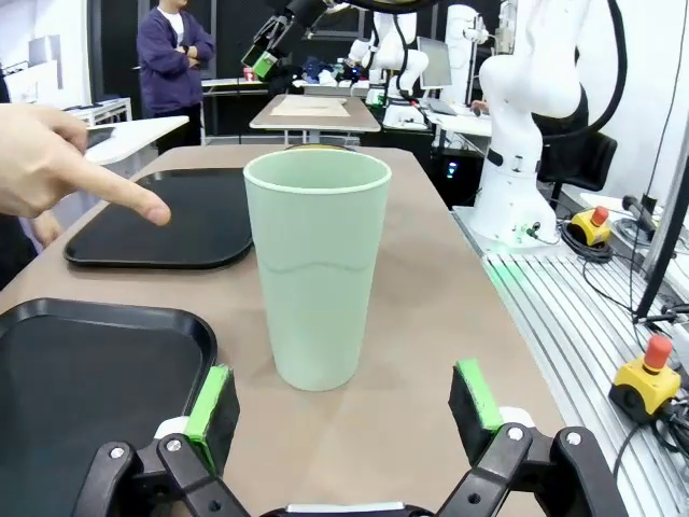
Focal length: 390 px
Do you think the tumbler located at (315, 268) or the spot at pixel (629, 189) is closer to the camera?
Closer: the tumbler located at (315, 268)

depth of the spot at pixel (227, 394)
I'd estimate 124 mm.

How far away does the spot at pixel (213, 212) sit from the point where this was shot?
The spot at pixel (213, 212) sits about 544 mm away.

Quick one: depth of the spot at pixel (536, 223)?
Depth: 775 mm.

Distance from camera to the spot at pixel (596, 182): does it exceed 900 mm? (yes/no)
Yes.

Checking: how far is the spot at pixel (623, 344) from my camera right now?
Around 535 mm.

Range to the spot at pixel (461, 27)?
It's 2700 mm away.

